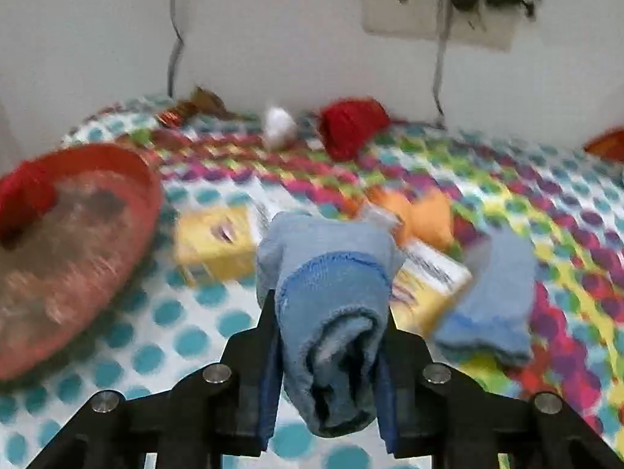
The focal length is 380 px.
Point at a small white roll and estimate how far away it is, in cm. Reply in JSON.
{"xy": [280, 125], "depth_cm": 40.3}
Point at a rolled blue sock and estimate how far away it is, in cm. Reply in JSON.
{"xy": [328, 299], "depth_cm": 8.8}
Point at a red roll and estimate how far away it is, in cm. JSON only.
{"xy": [352, 125], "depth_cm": 37.7}
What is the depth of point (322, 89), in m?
0.463
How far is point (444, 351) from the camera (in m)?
0.220
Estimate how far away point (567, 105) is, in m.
0.383
